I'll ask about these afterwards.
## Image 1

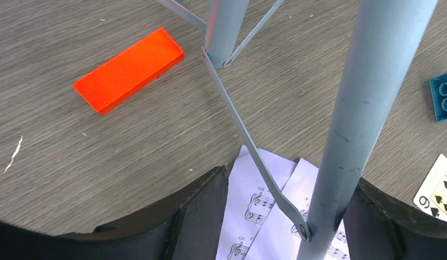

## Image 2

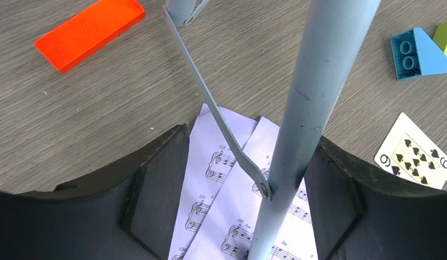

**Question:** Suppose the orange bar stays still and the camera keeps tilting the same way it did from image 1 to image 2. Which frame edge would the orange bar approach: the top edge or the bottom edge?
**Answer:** the top edge

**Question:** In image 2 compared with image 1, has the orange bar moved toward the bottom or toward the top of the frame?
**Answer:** toward the top

